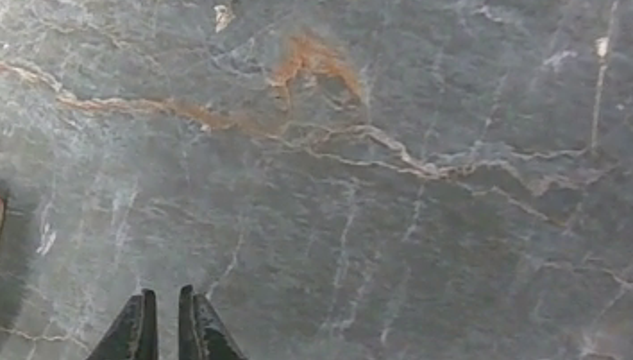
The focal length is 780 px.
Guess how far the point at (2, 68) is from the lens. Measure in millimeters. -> Roughly 157 millimeters.
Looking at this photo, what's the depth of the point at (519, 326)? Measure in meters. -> The camera is 0.169 meters from the point at (519, 326).
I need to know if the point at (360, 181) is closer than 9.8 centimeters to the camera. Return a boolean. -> False
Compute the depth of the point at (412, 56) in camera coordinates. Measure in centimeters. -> It's 16.0 centimeters away.
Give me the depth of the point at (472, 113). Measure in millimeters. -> Maybe 162 millimeters.
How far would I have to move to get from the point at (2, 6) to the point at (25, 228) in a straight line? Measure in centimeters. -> Looks like 4.8 centimeters.
